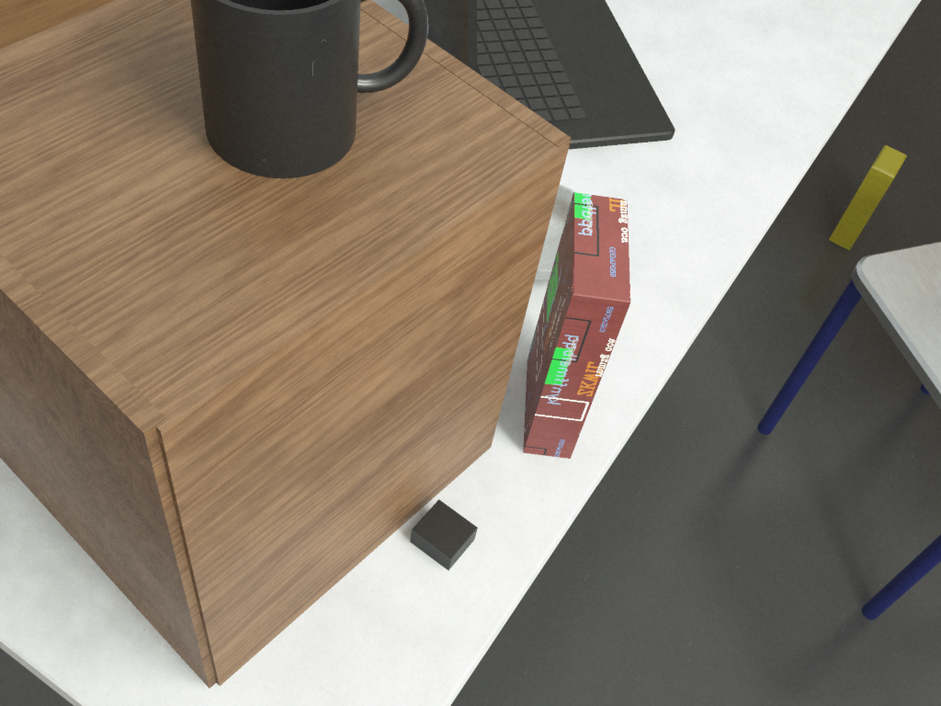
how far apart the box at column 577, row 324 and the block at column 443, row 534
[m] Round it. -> 0.18 m
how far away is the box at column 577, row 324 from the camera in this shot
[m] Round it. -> 0.67 m
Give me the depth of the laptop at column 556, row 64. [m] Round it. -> 1.09 m
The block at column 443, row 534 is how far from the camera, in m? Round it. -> 0.73 m
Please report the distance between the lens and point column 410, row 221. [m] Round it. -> 0.51 m
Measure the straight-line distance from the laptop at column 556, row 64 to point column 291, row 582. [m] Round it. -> 0.66 m
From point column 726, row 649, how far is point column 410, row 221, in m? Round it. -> 1.35 m
